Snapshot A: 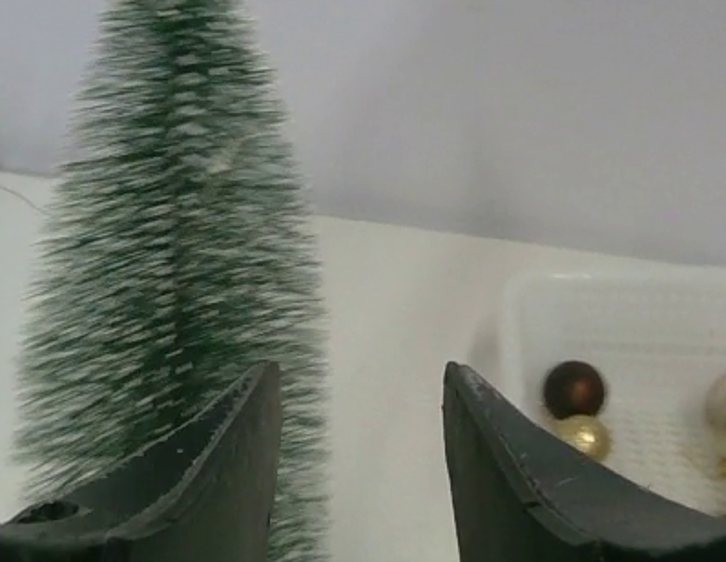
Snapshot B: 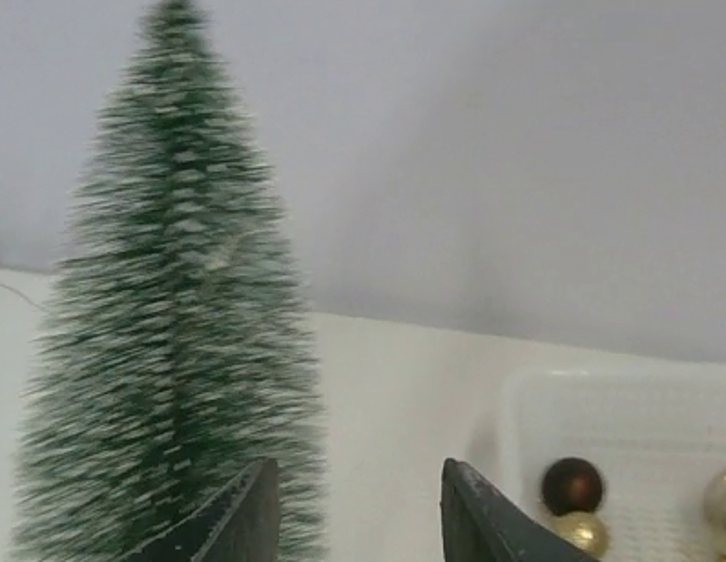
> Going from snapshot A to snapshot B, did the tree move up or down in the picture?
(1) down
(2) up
1
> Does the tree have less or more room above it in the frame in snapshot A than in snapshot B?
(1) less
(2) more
1
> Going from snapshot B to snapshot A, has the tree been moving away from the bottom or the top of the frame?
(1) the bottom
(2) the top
1
